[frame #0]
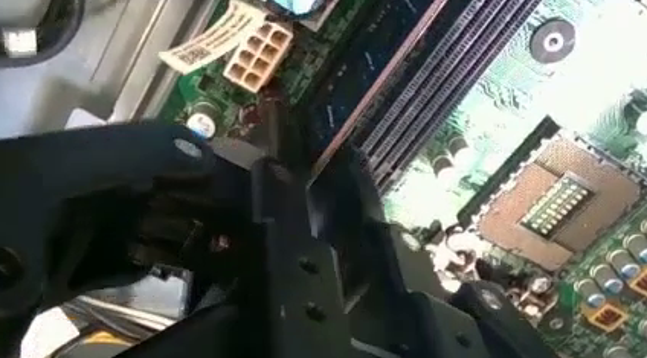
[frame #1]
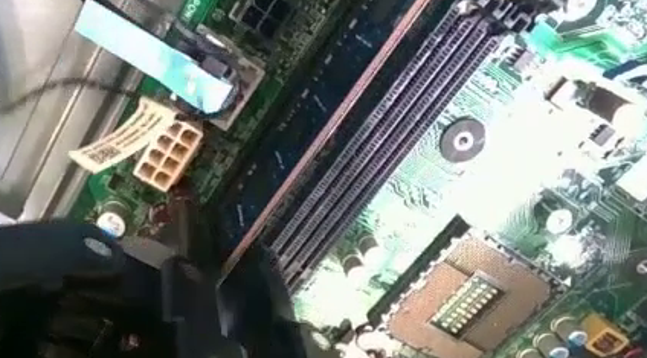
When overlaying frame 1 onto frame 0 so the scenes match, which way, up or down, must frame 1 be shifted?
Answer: up
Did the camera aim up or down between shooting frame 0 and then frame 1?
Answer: up
